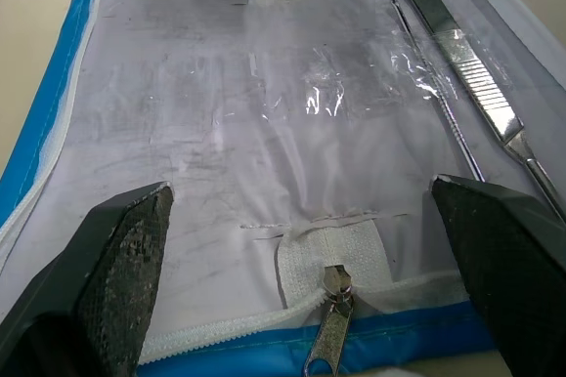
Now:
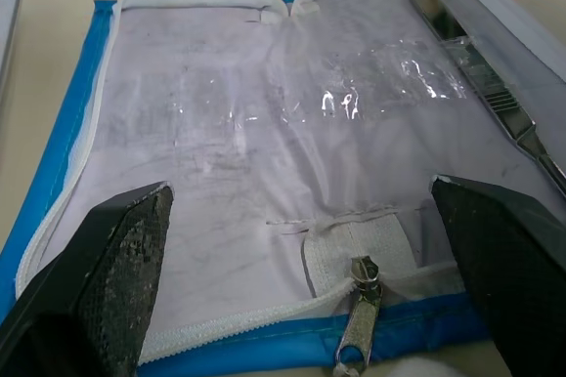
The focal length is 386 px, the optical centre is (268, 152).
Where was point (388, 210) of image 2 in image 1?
[367, 215]
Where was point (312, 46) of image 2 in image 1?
[298, 35]
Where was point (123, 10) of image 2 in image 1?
out of view
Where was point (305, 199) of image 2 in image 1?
[282, 202]
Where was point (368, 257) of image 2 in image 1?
[341, 266]
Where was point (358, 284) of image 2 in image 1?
[329, 296]
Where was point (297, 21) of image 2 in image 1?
[286, 6]
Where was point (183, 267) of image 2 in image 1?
hidden
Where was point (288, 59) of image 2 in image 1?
[273, 48]
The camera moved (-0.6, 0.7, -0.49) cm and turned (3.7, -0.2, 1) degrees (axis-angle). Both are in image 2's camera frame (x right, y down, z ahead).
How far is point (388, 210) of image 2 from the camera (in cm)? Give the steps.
In image 1: (367, 215)
Lens distortion: small
With the camera's turn undone = (367, 215) rotated by (-3.7, 0.2, -1) degrees = (371, 239)
Disparity in y = 239 - 210 = 29 px
Pixels from centre = 239 - 152 = 87 px
Depth = (focal length * move down - pixels from centre * move ahead) / disparity = (386 * 0.7 - 87 * (-0.49)) / 29 = (270.2 - (-42.63)) / 29 = 312.83 / 29 = 10.8 cm
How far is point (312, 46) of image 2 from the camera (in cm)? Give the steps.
In image 1: (298, 35)
Lens distortion: small
With the camera's turn undone = (298, 35) rotated by (-3.7, 0.2, -1) degrees = (297, 61)
Disparity in x = 297 - 312 = -15 px
Pixels from centre = 297 - 268 = 29 px
Depth = (focal length * move right - pixels from centre * move ahead) / disparity = (386 * (-0.6) - 29 * (-0.49)) / (-15) = (-231.6 - (-14.21)) / (-15) = -217.39 / (-15) = 14.5 cm
